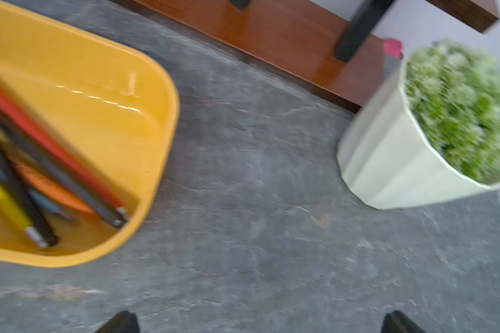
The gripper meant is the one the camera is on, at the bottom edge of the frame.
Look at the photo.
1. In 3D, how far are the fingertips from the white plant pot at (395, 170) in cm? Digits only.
20.1
